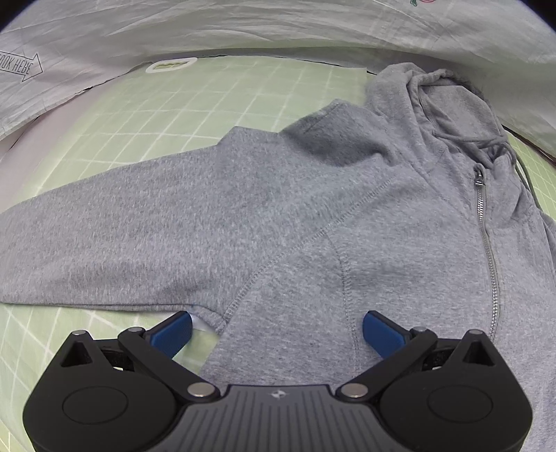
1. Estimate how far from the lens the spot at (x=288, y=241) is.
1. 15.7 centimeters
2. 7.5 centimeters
1
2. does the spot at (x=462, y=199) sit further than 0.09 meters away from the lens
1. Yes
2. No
1
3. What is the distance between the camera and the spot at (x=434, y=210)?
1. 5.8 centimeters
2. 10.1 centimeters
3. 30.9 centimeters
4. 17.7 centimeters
4
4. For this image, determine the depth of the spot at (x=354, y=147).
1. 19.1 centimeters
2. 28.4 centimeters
1
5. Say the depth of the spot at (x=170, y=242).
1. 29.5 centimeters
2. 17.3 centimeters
2
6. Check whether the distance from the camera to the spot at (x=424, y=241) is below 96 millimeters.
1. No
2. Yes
1
